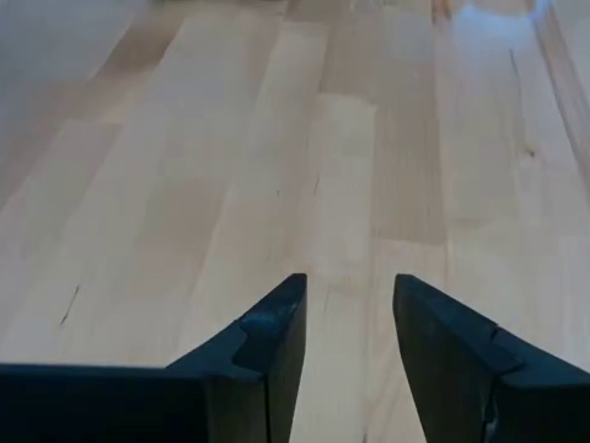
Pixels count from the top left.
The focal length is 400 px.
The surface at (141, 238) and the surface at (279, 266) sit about 8 cm from each other.
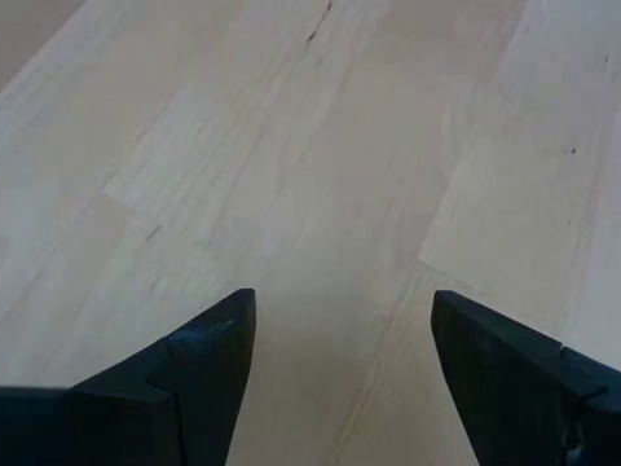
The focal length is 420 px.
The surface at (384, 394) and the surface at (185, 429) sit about 7 cm from each other.
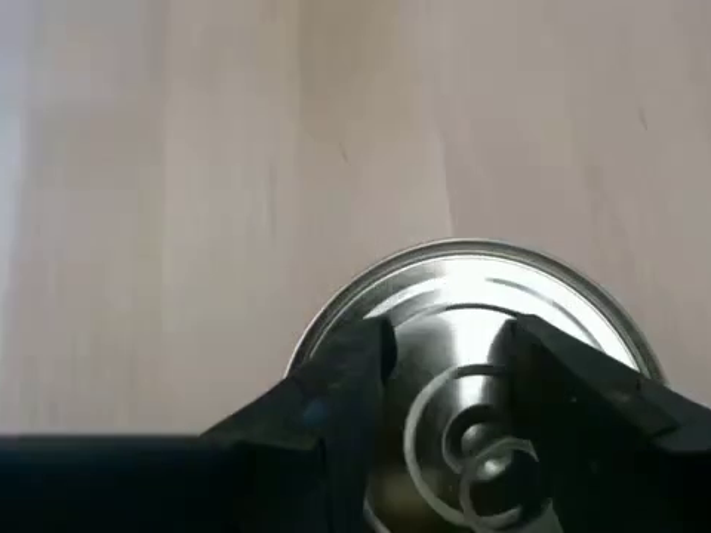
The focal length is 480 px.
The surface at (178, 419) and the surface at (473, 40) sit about 13 cm from each other.
